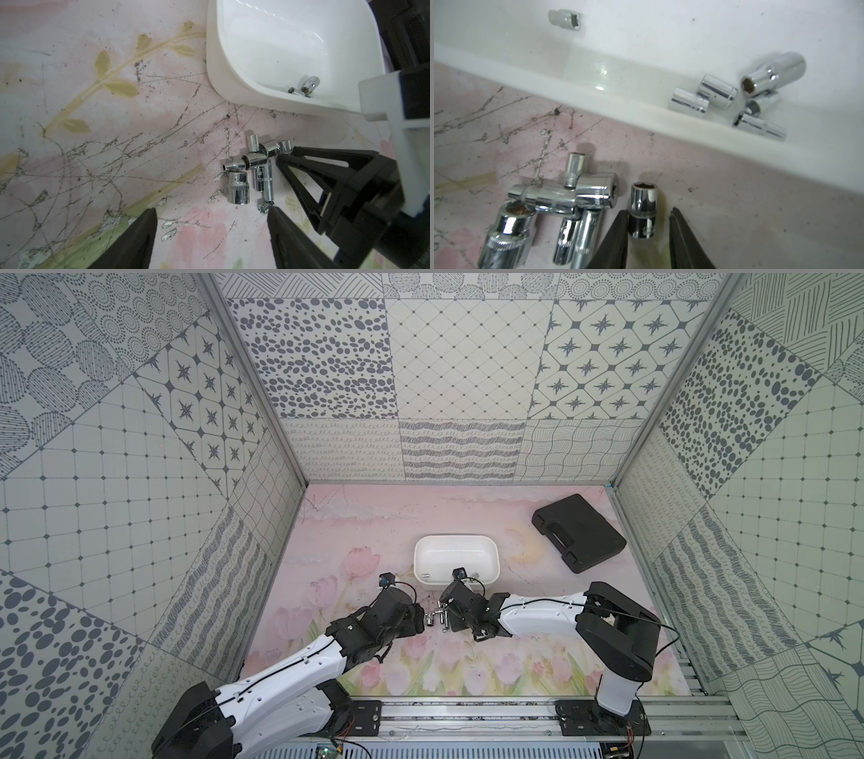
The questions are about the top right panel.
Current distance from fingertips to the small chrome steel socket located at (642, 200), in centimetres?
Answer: 1.4 centimetres.
